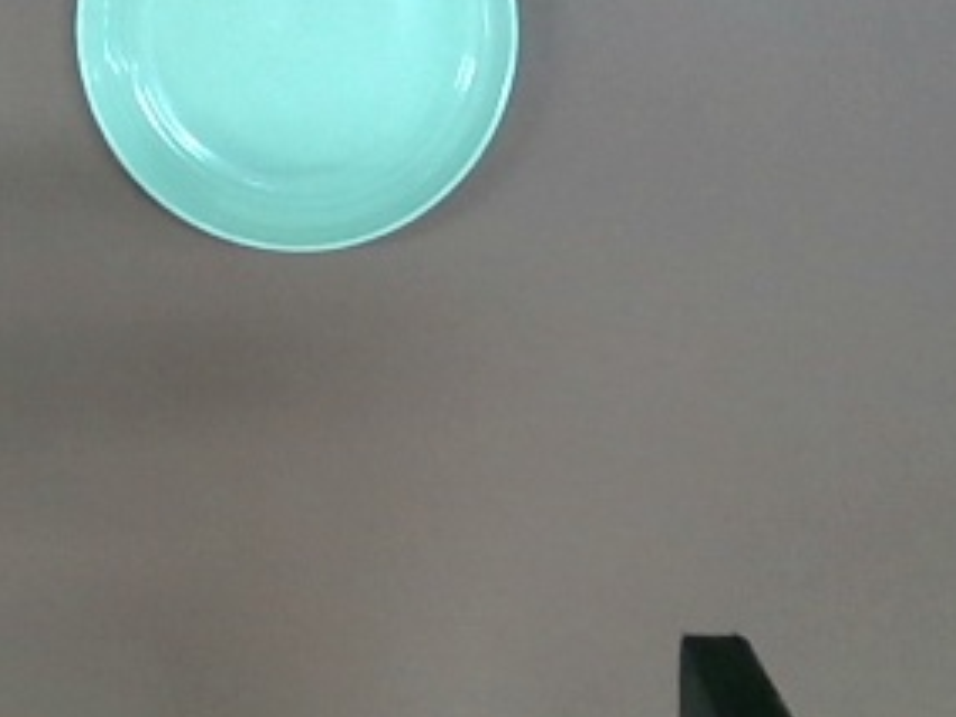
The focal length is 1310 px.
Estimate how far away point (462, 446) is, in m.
0.643
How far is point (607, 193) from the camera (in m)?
0.620
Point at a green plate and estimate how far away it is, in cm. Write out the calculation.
Pixel: (294, 11)
Endpoints: (79, 30), (516, 30)
Size in the image = 516 − 79 = 437 px
True size ≈ 19.7 cm
Depth = focal length × true size / size in the image = 1310 × 19.7 / 437 = 59.1 cm
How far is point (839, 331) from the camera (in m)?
0.630
